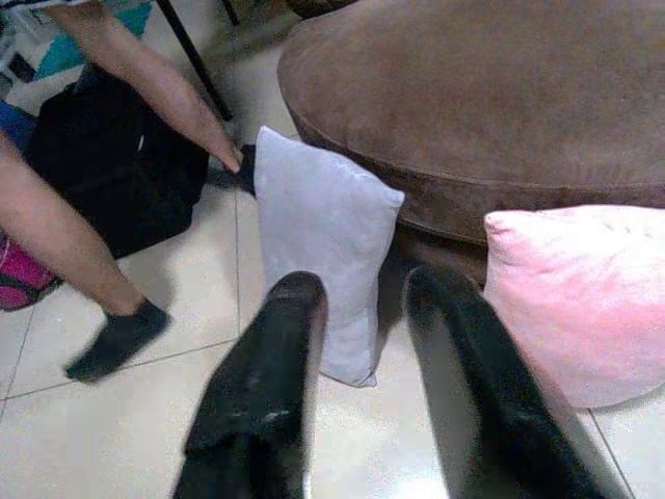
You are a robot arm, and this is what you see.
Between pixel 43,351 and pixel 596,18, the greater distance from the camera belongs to pixel 43,351.
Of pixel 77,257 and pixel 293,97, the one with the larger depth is pixel 77,257.
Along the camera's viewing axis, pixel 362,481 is 0.663 m out.
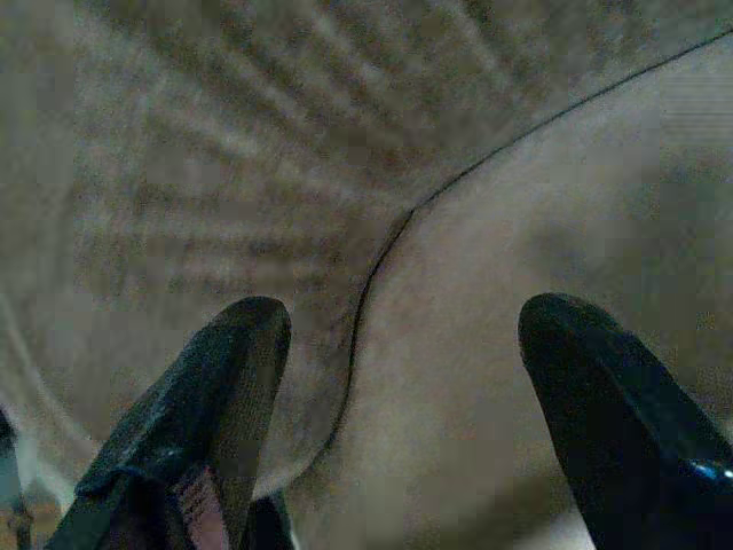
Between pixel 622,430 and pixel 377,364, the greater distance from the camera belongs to pixel 377,364.
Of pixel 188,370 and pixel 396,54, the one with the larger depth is pixel 396,54.
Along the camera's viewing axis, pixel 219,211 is 0.318 m out.
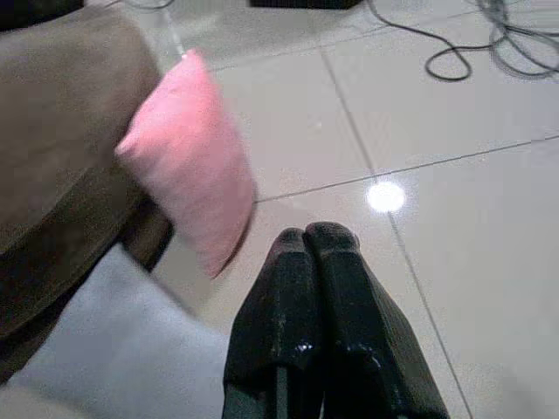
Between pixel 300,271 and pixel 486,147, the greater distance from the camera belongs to pixel 486,147.
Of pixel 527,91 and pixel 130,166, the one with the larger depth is pixel 527,91.
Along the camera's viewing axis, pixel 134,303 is 0.595 m out.
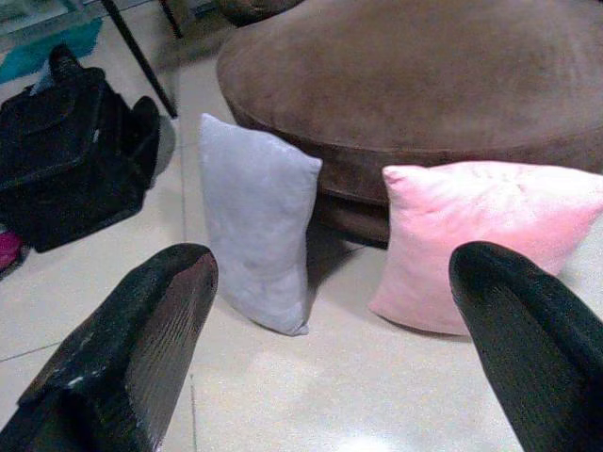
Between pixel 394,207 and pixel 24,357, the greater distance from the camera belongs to pixel 24,357.
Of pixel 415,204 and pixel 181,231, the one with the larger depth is pixel 181,231.
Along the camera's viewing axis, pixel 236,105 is 0.711 m out.
